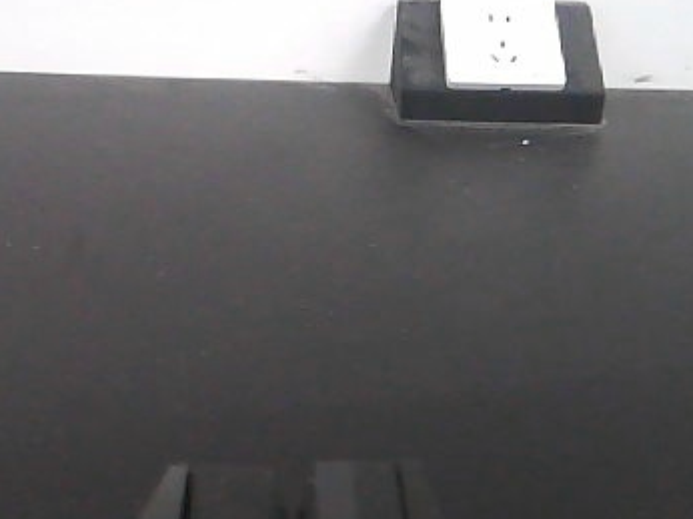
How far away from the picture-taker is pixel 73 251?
1.637 feet

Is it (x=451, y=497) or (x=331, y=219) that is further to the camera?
(x=331, y=219)

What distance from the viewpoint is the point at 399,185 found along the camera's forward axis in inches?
23.87

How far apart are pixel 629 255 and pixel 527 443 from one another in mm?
190

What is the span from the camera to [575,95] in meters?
0.71

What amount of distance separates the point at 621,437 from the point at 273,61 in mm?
473

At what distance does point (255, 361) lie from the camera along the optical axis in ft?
1.38

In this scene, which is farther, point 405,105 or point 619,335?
point 405,105

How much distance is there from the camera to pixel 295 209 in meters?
0.56

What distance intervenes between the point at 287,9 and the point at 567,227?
1.005 ft

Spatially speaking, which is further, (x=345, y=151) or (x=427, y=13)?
(x=427, y=13)

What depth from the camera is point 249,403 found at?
1.287ft

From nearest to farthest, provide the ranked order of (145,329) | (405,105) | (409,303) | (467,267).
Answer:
(145,329)
(409,303)
(467,267)
(405,105)

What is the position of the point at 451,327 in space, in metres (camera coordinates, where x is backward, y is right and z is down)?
(-0.457, 0.048, 0.031)

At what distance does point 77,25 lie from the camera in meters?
0.75

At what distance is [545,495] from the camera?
13.97 inches

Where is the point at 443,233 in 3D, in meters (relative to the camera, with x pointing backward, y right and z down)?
(-0.547, 0.053, -0.014)

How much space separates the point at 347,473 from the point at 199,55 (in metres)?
0.69

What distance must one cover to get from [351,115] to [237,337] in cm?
31.6

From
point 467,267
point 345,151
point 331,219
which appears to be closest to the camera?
point 467,267

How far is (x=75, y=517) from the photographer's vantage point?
32.8cm

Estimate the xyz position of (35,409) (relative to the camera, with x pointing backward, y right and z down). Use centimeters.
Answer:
(-37.9, -12.2, 5.9)

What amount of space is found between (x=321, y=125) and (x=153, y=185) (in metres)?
0.15
